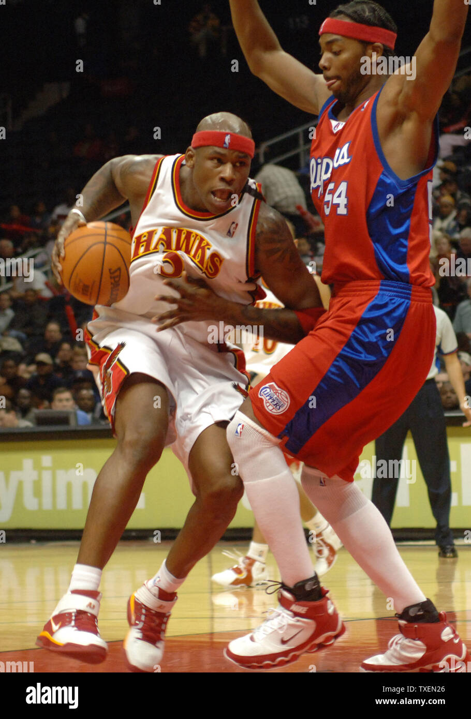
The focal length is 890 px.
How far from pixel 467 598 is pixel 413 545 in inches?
118

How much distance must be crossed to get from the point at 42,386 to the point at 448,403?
4.72 m

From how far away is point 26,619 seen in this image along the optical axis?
445 cm

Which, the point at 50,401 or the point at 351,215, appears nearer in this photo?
the point at 351,215

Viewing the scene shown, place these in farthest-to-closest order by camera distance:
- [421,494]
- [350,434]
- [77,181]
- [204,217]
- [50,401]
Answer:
[77,181] > [50,401] > [421,494] > [204,217] > [350,434]

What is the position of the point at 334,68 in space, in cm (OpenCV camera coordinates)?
(35, -103, 316)

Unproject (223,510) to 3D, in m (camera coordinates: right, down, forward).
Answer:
(-0.04, 0.57, 3.38)

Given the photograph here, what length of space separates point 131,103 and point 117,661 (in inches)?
525

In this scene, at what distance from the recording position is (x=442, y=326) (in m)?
7.17

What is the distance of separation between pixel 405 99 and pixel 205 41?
44.0ft

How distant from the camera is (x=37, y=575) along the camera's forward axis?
628 cm

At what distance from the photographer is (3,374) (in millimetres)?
10773

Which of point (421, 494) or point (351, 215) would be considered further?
point (421, 494)

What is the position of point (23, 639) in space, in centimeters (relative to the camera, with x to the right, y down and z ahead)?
(-92, 122, 388)

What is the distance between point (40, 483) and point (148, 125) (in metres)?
8.46

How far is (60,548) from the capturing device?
8.16 m

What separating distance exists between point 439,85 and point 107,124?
13176mm

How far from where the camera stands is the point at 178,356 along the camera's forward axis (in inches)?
143

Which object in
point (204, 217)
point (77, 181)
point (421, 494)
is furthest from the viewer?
point (77, 181)

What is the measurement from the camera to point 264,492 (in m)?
3.06

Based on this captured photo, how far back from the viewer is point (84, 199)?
149 inches

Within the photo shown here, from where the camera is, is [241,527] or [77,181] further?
[77,181]
